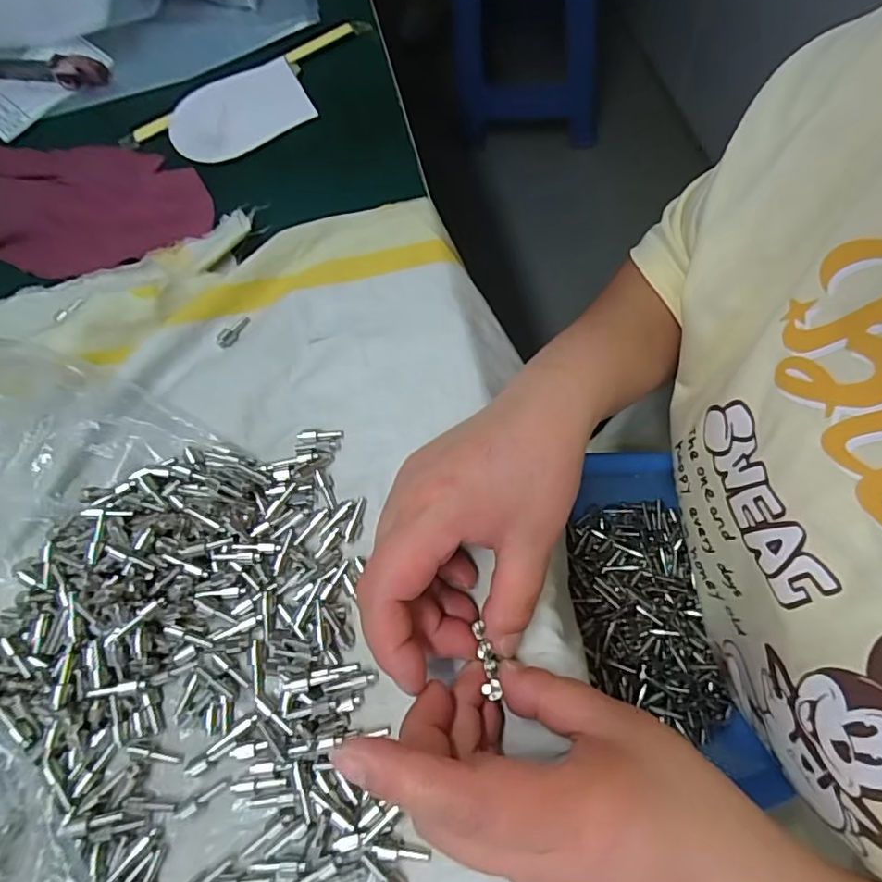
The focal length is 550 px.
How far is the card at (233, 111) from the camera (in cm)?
39.2
